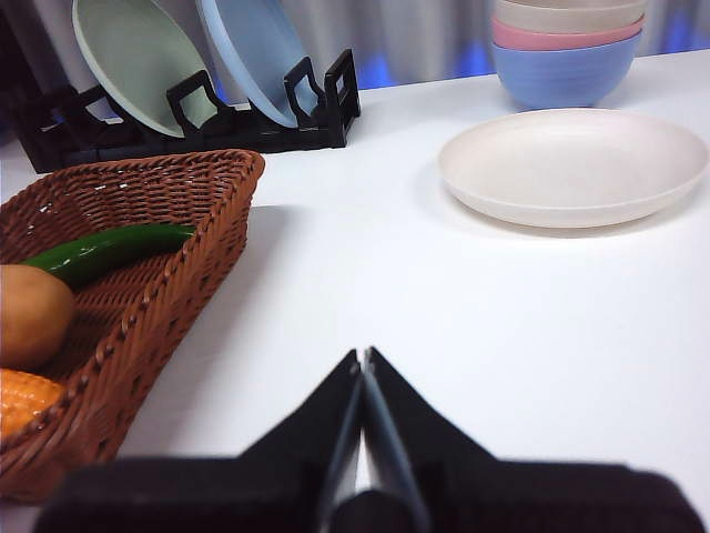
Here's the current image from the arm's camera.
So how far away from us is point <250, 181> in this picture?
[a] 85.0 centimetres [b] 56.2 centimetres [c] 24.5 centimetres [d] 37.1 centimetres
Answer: d
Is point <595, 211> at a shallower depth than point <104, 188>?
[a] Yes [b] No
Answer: a
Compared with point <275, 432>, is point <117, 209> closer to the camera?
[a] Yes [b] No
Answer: b
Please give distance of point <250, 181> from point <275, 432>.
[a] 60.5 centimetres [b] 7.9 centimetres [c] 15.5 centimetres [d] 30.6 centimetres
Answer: d
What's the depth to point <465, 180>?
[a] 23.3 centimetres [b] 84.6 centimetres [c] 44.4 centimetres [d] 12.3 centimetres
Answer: c
